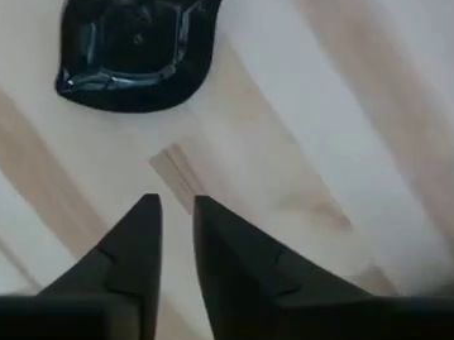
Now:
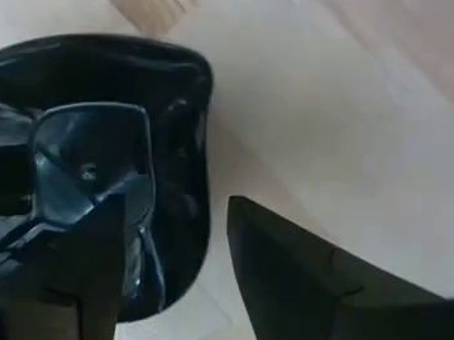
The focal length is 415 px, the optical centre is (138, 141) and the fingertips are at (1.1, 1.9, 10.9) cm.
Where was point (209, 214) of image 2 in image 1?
[207, 73]
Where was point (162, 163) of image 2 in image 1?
[183, 38]
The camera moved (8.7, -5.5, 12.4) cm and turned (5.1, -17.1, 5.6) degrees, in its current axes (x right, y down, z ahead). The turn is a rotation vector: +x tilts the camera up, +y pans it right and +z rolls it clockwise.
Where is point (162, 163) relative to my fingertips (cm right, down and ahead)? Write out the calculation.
Match in image 1: (183, 38)
Lens distortion: small
Without the rotation = (183, 38) rotated by (-5.1, 17.1, -5.6) degrees = (305, 60)
Shift in x = 305 - 162 = 143 px
Pixels from centre = 305 - 138 = 167 px
Depth = (focal length * move right - pixels from centre * move ahead) / shift = (415 * 8.7 - 167 * 12.4) / 143 = (3610.5 - 2070.8) / 143 = 1539.7 / 143 = 10.8 cm
Right of the camera = (x - centre x) * depth / focal length = (162 - 138) * 10.8 / 415 = 0.6 cm
Down from the camera = (y - centre y) * depth / focal length = (163 - 141) * 10.8 / 415 = 0.6 cm
Offset = (right, down, depth) - fingertips = (0.6, 0.6, 10.8) - (1.1, 1.9, 10.9) = (-0.5, -1.3, -0.1) cm
Would the fingertips close on that exact spot? maybe
